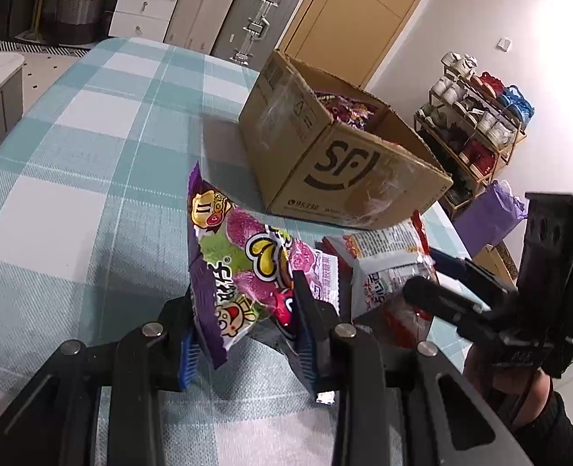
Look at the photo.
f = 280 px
Figure out whether the shoe rack located at 479,120 or the teal-and-white checked cloth located at 85,174 is nearer the camera.
1. the shoe rack 2. the teal-and-white checked cloth

2.

Figure out whether the surface at 62,172 or the surface at 229,316 is nearer the camera.
1. the surface at 62,172 2. the surface at 229,316

2.

Figure out whether the surface at 303,130 or the surface at 426,90 is nearer the camera.
1. the surface at 303,130 2. the surface at 426,90

1.

Figure out whether the surface at 422,40 or the surface at 263,21 is nearer the camera.
1. the surface at 422,40 2. the surface at 263,21

2.

What is the distance between the shoe rack located at 479,120 and the surface at 422,40, measured point to point?
1. 97.4 cm 2. 69.2 cm 3. 137.1 cm 4. 193.0 cm

3.

What depth does the camera see the surface at 70,1 at?
1. 90.7 cm 2. 192.4 cm

1.

